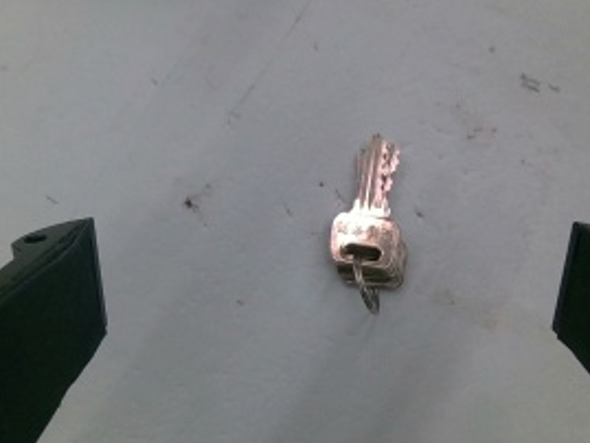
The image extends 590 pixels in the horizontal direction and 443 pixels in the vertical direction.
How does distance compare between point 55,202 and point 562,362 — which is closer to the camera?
point 562,362

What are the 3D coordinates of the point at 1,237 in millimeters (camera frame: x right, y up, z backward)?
(-117, -7, -186)

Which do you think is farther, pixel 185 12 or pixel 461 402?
pixel 185 12

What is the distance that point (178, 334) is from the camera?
0.173m

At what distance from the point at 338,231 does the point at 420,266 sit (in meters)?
0.033

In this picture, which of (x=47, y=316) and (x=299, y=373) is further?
(x=299, y=373)

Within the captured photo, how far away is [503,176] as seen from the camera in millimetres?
184

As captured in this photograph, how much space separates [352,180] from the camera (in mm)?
186

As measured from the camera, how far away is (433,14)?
0.204 meters

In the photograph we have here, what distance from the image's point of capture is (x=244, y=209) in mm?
185

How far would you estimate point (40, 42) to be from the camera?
20.9 cm

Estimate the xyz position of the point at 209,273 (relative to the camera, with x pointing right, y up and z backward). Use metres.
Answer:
(-0.032, -0.019, -0.179)

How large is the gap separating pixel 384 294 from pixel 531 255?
5.6cm

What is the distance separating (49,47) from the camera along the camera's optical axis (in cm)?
20.8

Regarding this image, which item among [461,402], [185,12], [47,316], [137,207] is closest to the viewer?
[47,316]

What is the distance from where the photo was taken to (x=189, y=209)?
0.186m

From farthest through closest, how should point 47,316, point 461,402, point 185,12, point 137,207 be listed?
point 185,12 → point 137,207 → point 461,402 → point 47,316

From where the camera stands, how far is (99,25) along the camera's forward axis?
0.210m

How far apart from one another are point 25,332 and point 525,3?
22.3cm

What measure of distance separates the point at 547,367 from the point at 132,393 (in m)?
0.145

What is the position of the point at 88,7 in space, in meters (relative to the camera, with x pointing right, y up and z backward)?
(-0.094, 0.098, -0.213)

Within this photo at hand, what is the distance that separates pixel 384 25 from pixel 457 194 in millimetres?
80
